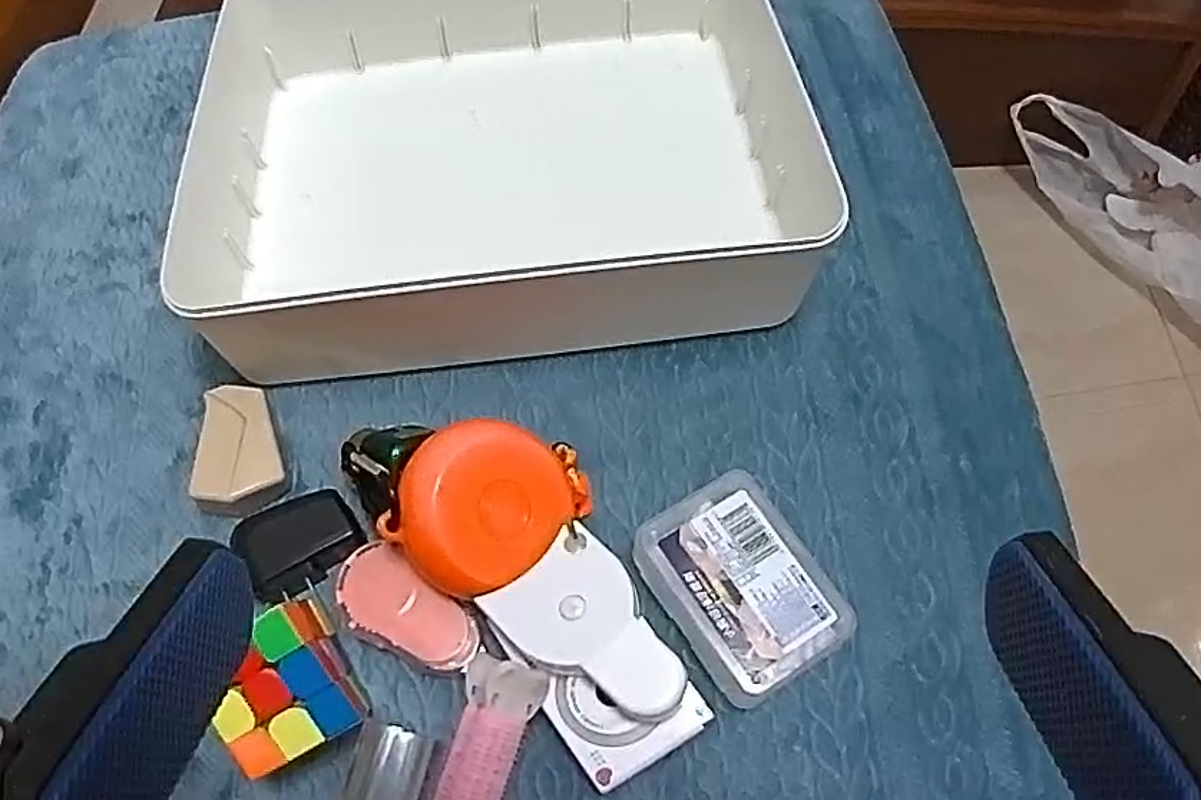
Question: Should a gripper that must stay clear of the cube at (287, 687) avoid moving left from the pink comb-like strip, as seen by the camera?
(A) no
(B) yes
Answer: (B)

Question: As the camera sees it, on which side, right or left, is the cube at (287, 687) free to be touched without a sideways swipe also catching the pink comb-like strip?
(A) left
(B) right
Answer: (A)

